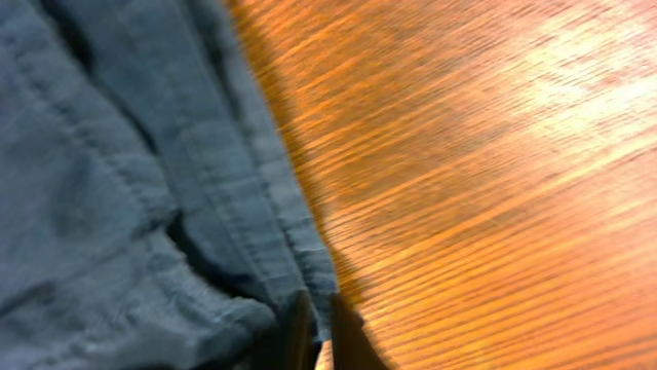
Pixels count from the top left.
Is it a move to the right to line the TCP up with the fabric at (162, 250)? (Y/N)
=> N.
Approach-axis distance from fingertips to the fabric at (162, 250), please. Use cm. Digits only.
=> 1.1
